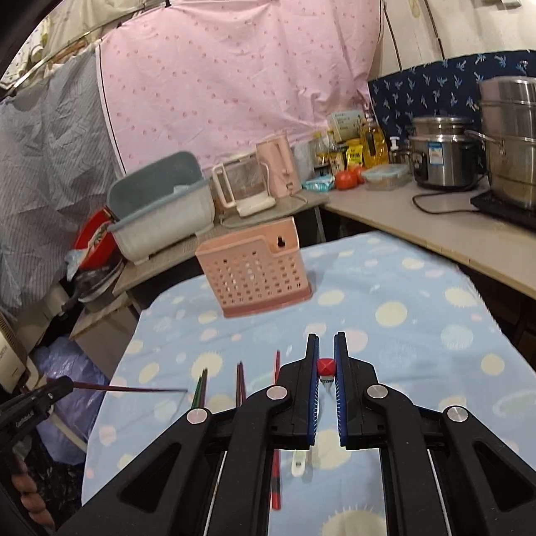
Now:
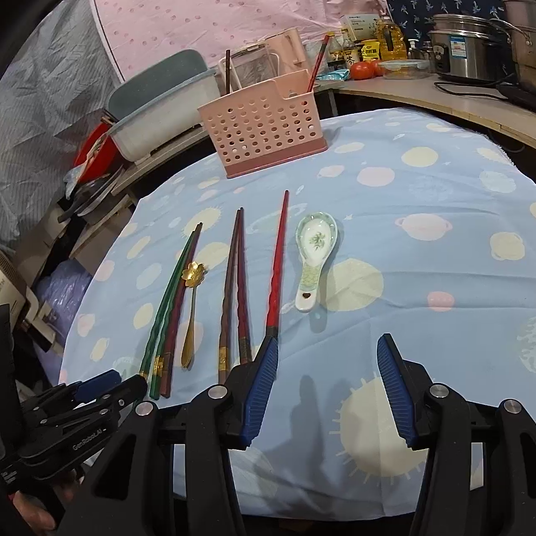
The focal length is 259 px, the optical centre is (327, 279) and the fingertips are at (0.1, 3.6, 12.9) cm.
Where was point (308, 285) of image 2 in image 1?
[299, 456]
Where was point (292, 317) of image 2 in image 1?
[288, 471]
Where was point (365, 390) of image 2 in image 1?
[337, 519]
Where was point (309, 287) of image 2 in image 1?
[300, 457]
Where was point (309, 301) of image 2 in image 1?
[300, 468]
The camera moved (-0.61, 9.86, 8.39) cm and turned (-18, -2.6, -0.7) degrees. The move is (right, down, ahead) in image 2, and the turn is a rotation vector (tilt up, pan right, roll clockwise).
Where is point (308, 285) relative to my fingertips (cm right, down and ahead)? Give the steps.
Same point in image 1: (299, 456)
Lens distortion: too large to triangulate
Depth ≈ 19.5 cm
Right of the camera = (x - centre x) × depth / focal length = (308 - 327) × 19.5 / 259 = -1.4 cm
Down from the camera = (y - centre y) × depth / focal length = (285 - 279) × 19.5 / 259 = 0.5 cm
Offset = (right, down, depth) - fingertips = (-1.4, 0.5, 19.5) - (0.1, 3.6, 12.9) = (-1.5, -3.1, 6.6) cm
If I closed now, would that point be between the fingertips? no
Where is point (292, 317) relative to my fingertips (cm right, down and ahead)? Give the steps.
Same point in image 1: (288, 471)
Lens distortion: too large to triangulate
Depth ≈ 19.0 cm
Right of the camera ≈ -2.7 cm
Down from the camera ≈ 2.9 cm
Offset = (right, down, depth) - fingertips = (-2.7, 2.9, 19.0) - (0.1, 3.6, 12.9) = (-2.8, -0.7, 6.1) cm
If I closed now, would that point be between the fingertips? no
